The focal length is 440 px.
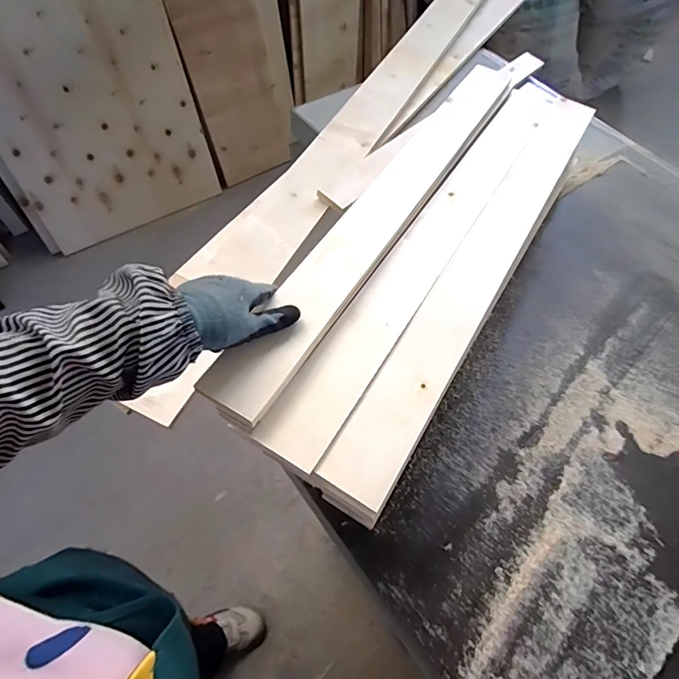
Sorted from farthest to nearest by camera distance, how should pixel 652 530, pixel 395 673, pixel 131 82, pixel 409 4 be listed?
pixel 409 4 → pixel 131 82 → pixel 395 673 → pixel 652 530

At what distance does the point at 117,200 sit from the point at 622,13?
2001 millimetres

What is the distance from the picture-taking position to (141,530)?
1116 millimetres

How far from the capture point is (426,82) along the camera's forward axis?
0.92 m

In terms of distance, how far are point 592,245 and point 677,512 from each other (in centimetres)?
44.7

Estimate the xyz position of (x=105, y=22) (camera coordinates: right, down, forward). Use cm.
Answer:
(-54.6, -74.1, 103.2)

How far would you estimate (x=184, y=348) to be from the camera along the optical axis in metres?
0.38

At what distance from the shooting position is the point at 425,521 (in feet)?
1.73

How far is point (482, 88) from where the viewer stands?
0.73 m

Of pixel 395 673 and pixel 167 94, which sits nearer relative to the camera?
pixel 395 673

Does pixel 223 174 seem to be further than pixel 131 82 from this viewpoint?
Yes

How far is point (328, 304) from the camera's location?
49.2 centimetres

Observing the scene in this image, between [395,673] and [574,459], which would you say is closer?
[574,459]

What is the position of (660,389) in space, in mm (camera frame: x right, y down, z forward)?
(466, 73, 641)

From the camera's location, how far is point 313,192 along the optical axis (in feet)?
2.45

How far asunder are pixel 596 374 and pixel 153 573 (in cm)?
107.6

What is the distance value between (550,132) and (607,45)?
1.60 metres

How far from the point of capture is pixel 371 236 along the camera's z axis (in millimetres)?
544

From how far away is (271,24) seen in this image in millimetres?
1338

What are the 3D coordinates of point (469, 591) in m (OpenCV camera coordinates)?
(0.145, 0.282, 0.493)

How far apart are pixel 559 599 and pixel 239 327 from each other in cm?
46.1

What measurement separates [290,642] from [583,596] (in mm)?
798

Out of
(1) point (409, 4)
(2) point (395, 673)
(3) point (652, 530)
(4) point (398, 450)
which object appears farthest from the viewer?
(1) point (409, 4)
